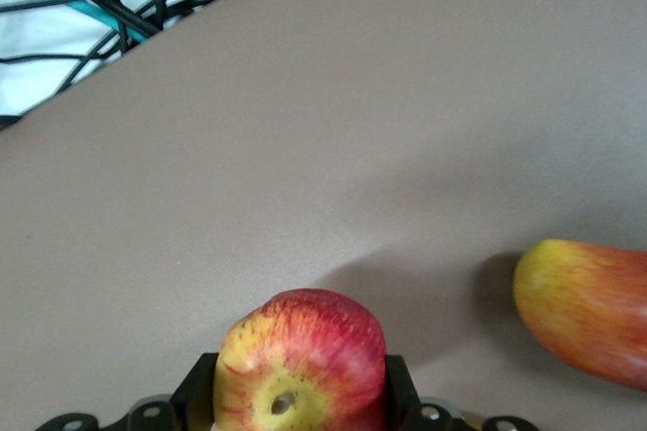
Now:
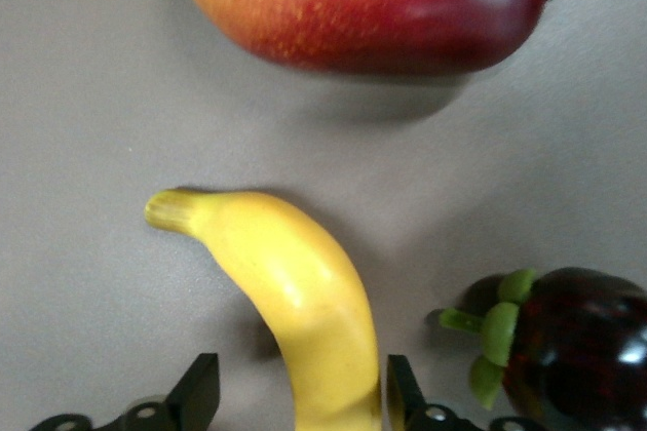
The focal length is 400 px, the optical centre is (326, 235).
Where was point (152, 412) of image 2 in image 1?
on the gripper
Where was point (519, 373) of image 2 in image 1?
out of view
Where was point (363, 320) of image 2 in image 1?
out of view
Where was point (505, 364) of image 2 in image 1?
out of view
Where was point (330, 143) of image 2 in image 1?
[584, 403]
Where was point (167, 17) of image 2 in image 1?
[472, 293]
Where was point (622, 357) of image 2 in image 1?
out of view
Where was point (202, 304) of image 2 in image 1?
out of view
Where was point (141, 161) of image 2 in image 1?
[432, 387]
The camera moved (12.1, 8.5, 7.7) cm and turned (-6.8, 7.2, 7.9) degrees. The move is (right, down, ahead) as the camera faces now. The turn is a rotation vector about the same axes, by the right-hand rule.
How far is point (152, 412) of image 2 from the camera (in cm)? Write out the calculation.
In image 1: it moves with the camera, so can't triangulate
Depth ≈ 11.2 cm
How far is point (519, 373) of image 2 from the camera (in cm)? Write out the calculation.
In image 1: out of view, so can't triangulate
Depth ≈ 13.1 cm
